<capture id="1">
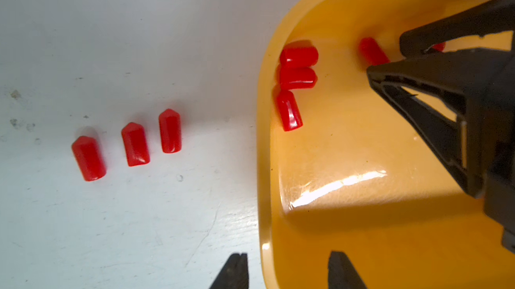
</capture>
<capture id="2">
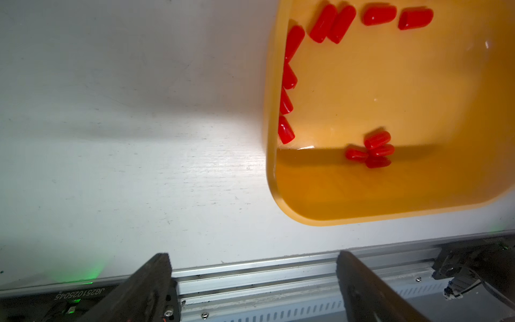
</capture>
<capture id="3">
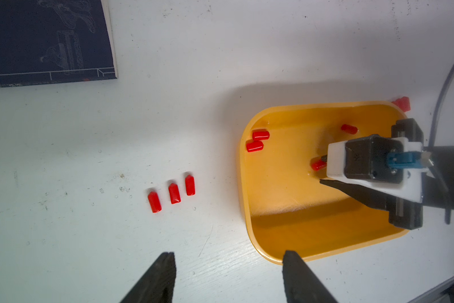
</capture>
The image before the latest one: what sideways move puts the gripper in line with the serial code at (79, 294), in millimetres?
Compared with the fingertips, the serial code at (79, 294) sits off to the side by 188 mm left.

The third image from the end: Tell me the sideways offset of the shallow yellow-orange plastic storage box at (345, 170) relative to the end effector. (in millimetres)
The arm's lateral step to align the jaws with the shallow yellow-orange plastic storage box at (345, 170) is 39 mm right.

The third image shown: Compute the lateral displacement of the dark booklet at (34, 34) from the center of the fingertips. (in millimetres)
For the fingers to line up with the dark booklet at (34, 34), the hand should shift 218 mm left.

